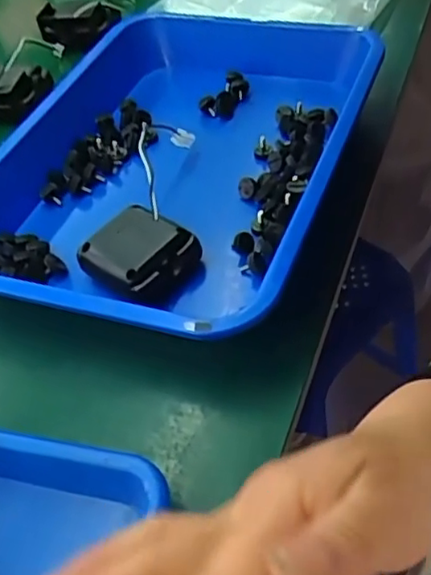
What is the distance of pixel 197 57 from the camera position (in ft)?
2.125

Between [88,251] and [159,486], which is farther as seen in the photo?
[88,251]

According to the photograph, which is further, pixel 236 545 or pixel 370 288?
pixel 370 288

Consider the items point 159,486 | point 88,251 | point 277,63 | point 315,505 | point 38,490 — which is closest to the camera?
point 315,505

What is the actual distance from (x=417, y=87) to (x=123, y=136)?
1.898 feet

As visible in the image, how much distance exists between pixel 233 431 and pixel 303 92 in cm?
37.7

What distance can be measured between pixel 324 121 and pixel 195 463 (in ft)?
1.104

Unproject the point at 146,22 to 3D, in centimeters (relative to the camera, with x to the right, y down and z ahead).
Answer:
(-6.4, -25.4, 62.3)

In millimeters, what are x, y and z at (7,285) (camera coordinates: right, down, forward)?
(-132, 0, 407)

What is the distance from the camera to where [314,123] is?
0.530 meters

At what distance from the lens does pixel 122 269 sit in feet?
1.401

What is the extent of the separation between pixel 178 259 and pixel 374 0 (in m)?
0.418

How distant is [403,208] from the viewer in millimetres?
1245

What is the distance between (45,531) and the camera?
0.337 metres

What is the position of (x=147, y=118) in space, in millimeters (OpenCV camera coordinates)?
(-59, -150, 573)

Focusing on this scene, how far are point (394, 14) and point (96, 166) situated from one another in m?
0.358

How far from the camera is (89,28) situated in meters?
0.697

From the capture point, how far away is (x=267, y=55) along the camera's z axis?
0.618 meters

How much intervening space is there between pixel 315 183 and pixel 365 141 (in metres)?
0.241

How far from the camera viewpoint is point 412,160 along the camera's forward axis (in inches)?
44.31

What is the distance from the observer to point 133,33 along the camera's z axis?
0.632m

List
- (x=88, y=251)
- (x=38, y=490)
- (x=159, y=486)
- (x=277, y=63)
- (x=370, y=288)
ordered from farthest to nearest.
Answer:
(x=370, y=288), (x=277, y=63), (x=88, y=251), (x=38, y=490), (x=159, y=486)

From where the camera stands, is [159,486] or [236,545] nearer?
[236,545]
